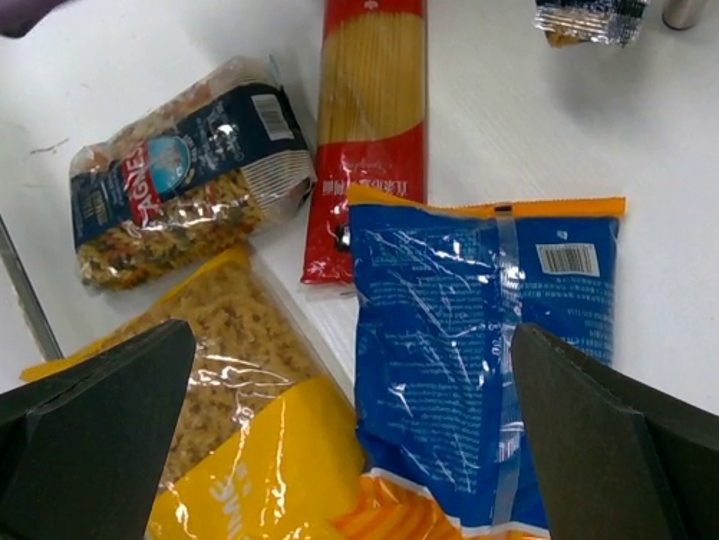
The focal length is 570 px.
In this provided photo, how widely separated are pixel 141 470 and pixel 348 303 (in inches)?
11.76

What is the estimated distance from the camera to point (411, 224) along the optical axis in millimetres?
365

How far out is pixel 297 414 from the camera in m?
0.36

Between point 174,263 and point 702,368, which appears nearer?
point 702,368

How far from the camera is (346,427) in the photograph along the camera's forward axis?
1.226 ft

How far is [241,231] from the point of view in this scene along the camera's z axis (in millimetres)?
417

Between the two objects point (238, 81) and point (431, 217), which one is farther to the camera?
point (238, 81)

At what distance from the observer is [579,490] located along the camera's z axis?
0.10 m

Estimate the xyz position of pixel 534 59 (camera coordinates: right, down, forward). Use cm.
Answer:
(13.4, -16.1, 42.4)

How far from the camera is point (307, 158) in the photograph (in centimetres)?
41.5

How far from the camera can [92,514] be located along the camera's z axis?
100 mm

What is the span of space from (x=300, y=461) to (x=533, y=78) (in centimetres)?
32.1

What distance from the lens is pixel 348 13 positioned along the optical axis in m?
0.44

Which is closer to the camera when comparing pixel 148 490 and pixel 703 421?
pixel 703 421

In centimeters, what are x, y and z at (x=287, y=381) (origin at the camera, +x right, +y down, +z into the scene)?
(-4.7, 7.3, 37.3)

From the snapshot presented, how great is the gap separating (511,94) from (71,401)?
1.310 feet

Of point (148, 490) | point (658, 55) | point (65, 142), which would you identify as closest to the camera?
point (148, 490)

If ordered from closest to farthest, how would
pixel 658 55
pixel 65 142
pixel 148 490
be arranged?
pixel 148 490
pixel 658 55
pixel 65 142

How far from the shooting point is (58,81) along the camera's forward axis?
54.1 centimetres

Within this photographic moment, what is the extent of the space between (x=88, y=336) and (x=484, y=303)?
326mm

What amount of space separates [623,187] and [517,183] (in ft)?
0.24

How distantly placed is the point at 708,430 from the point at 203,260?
401 millimetres

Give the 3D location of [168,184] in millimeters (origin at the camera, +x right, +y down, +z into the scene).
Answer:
(-136, -61, 404)
